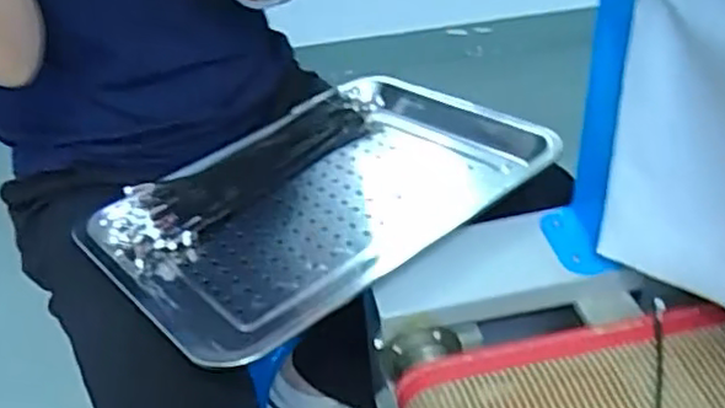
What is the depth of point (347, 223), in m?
0.669
